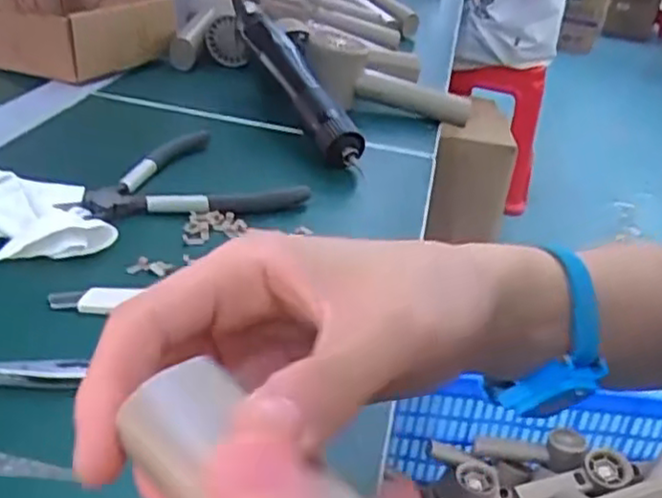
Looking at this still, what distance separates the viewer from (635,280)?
35.6 cm

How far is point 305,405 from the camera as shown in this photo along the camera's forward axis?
0.164 metres

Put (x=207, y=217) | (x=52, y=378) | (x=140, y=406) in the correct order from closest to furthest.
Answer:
(x=140, y=406)
(x=52, y=378)
(x=207, y=217)

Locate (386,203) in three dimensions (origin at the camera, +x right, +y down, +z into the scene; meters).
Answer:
(0.047, -0.039, 0.601)

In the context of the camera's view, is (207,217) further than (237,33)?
No

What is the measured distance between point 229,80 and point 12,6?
0.637ft

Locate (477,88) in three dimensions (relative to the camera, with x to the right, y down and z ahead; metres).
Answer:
(0.387, -0.422, 1.861)

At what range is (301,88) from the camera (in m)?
0.543

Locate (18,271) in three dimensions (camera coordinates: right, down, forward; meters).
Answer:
(-0.161, 0.012, 0.365)

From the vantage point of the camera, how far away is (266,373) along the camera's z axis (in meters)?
0.226

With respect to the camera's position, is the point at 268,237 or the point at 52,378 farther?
the point at 52,378

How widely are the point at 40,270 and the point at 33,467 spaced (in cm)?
13.6

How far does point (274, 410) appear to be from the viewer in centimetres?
16.0

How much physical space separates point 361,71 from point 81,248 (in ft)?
1.090

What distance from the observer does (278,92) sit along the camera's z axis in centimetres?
56.5

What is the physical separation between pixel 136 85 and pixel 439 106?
0.268m

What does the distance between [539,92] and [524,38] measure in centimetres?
19.6

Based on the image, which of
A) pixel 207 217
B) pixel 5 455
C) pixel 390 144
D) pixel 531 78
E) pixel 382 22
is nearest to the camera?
pixel 5 455

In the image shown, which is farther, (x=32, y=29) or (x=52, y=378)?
(x=32, y=29)

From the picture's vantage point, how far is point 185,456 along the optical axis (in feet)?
0.531

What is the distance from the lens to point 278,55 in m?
0.565

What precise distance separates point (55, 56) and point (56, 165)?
10.3 cm

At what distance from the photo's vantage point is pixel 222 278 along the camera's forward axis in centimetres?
20.2
